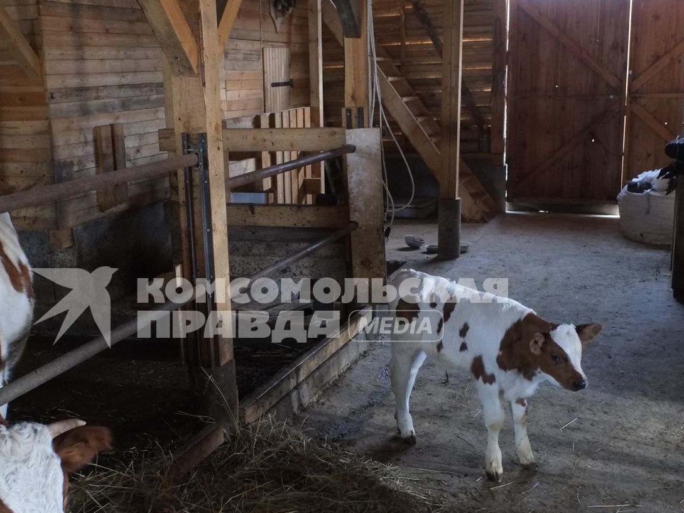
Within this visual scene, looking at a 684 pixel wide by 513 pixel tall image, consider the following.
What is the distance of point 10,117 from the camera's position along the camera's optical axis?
6613 mm

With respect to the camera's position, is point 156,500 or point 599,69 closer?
point 156,500

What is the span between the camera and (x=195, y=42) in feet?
13.0

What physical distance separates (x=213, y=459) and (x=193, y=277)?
2.87ft

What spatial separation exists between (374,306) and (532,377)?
2383 mm

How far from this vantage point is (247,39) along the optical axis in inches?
398

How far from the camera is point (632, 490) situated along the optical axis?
413cm

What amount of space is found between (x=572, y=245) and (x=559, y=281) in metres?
1.84

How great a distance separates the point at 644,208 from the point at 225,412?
266 inches

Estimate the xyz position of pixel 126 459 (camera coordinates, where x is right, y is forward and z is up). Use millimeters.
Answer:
(-998, 4107, -943)

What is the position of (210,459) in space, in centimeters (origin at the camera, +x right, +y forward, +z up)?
(-60, 409, -93)

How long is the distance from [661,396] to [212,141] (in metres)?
3.02

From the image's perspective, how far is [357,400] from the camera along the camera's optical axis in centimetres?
526

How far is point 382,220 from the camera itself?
626 centimetres

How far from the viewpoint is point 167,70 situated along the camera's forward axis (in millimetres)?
4043

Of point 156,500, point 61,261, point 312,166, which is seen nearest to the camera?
point 156,500

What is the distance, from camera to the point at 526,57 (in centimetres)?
1258

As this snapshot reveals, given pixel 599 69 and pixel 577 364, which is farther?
pixel 599 69

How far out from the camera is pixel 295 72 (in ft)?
38.4

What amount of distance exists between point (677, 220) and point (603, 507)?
4159 millimetres

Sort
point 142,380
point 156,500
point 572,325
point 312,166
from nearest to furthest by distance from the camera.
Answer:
point 156,500, point 572,325, point 142,380, point 312,166

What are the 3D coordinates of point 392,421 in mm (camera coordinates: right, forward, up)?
(272, 4941, -900)

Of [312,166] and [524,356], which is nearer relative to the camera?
[524,356]
